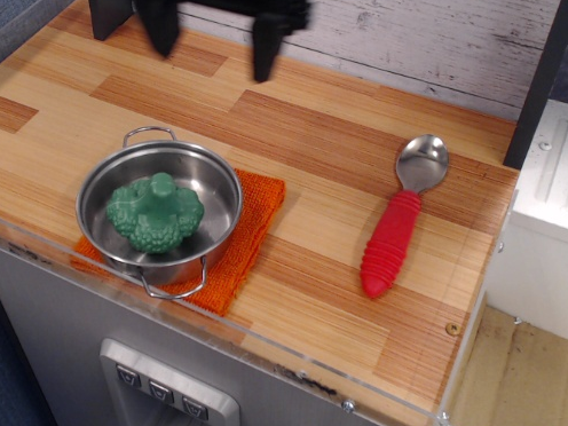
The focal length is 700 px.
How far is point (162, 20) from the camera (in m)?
0.367
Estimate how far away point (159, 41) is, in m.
0.373
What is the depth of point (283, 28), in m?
0.340
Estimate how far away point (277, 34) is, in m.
0.338
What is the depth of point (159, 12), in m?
0.360
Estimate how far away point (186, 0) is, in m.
0.354
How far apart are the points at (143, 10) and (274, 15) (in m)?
0.071
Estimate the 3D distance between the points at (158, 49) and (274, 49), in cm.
7.0
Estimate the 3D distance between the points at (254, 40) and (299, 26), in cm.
2.3
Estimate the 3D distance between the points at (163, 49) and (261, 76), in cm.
5.7
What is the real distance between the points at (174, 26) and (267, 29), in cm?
7.2
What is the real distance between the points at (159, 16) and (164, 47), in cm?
2.3
